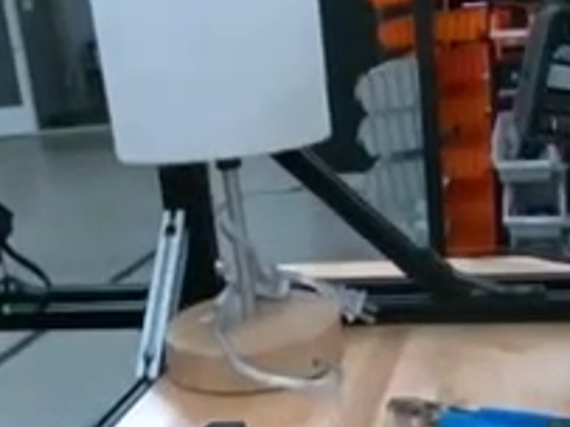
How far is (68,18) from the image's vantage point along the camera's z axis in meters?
5.307

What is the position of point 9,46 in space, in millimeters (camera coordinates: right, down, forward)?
(-1588, -954, 5397)

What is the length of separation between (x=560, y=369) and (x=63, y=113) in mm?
5063

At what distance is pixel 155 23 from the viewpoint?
23.55 inches

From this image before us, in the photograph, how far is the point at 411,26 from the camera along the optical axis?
2.740 m

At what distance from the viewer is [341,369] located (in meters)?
0.667

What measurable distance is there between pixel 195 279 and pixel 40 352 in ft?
8.771

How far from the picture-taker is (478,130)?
2637 millimetres

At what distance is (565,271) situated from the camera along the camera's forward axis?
78.7 centimetres

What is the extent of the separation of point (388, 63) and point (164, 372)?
223.5 centimetres

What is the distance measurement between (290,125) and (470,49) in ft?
6.889

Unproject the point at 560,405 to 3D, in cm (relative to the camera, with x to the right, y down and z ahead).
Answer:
(17.8, 12.4, 57.4)

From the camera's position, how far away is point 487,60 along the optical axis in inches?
101.95

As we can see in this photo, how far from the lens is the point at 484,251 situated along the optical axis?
2.629 m

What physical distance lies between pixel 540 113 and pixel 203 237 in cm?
42.7

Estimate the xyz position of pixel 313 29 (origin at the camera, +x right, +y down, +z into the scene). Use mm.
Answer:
(20, -124, 635)

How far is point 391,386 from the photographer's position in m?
0.632
